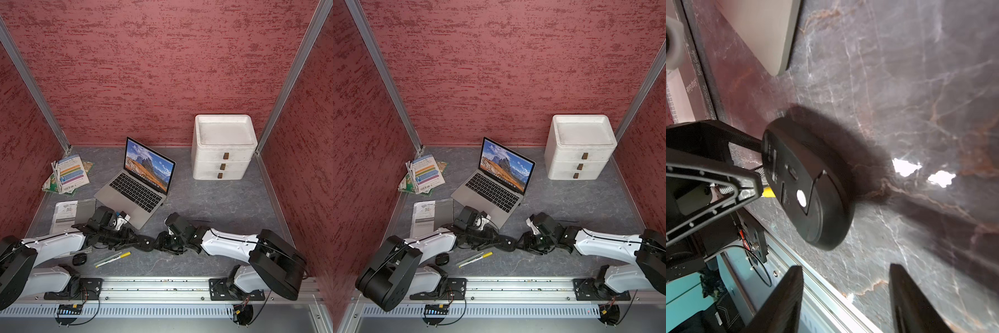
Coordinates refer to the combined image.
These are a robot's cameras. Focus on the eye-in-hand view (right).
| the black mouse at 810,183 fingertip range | 2 in |
